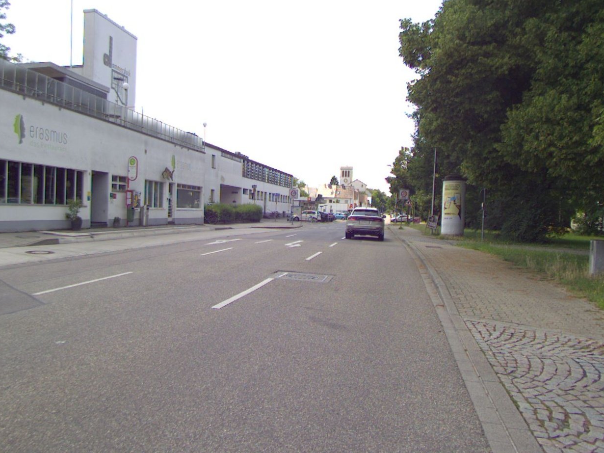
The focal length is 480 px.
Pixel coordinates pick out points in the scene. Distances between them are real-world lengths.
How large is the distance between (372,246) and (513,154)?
600 centimetres

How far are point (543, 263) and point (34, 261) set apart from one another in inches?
476

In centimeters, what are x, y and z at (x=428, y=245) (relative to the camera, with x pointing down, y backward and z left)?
(63, -1751, -439)

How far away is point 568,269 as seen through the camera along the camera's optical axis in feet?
35.7

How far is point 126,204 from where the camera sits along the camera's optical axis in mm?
23936

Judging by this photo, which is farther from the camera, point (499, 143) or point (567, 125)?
point (499, 143)

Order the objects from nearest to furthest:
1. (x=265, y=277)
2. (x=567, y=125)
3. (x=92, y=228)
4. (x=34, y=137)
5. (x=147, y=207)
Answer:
1. (x=265, y=277)
2. (x=567, y=125)
3. (x=34, y=137)
4. (x=92, y=228)
5. (x=147, y=207)

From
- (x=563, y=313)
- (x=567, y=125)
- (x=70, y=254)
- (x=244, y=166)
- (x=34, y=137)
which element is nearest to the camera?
(x=563, y=313)

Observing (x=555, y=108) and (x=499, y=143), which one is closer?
(x=555, y=108)

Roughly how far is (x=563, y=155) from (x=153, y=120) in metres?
22.3

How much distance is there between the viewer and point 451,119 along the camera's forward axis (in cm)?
1599

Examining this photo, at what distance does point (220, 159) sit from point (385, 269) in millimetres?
43795

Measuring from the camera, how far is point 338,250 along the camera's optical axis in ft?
50.2

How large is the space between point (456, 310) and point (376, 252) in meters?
8.22

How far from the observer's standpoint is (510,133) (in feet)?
41.5

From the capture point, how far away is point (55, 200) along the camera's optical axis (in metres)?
19.2

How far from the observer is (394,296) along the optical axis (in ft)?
26.7

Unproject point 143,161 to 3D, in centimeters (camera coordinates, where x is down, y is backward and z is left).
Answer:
(-352, -2636, 892)

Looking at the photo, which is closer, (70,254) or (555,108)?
(555,108)

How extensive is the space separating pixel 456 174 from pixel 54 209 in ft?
83.1

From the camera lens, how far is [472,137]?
16.0 m

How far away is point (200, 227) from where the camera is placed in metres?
27.3

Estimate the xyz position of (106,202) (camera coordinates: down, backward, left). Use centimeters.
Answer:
(-114, -2293, 962)
